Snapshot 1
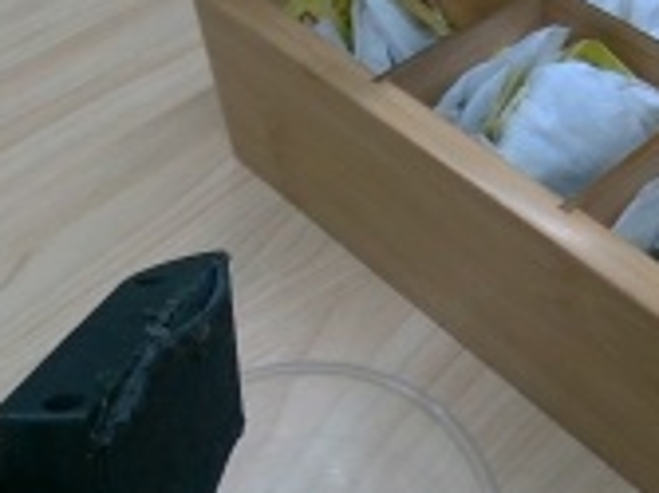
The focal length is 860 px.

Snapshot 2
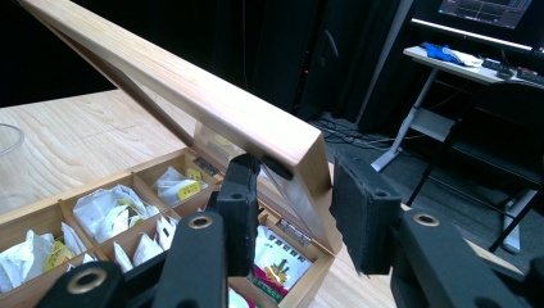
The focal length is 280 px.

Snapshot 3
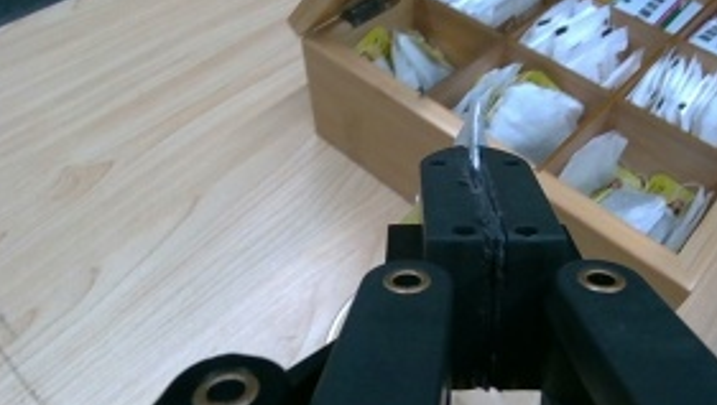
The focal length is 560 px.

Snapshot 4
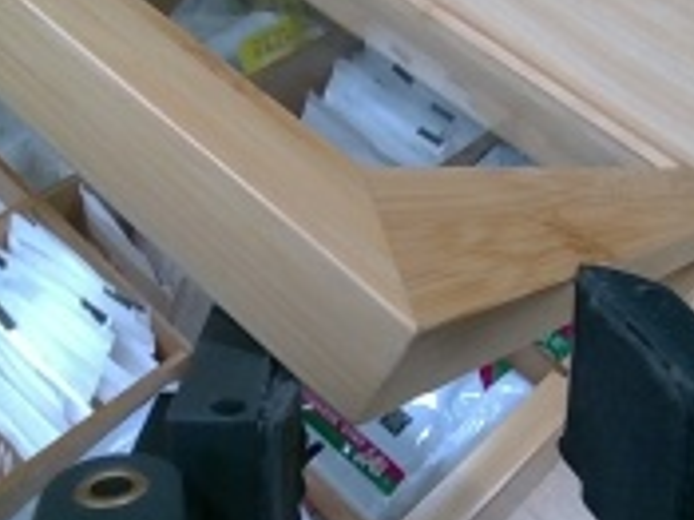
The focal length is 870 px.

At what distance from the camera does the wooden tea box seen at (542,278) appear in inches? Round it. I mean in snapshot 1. Depth: 8 inches.
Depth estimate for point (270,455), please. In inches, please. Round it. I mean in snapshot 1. Close to 10 inches.
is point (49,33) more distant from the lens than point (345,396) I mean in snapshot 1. Yes.
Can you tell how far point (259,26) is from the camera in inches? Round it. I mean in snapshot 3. Looks like 17 inches.
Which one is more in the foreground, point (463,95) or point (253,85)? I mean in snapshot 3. The nearer one is point (463,95).
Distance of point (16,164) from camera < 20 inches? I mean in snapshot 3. Yes.
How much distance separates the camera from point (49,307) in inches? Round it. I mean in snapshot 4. Maybe 9 inches.
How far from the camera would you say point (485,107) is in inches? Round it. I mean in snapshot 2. Around 46 inches.
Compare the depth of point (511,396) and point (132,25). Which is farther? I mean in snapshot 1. Farther: point (132,25)
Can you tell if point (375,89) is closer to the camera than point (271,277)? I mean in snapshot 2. No.
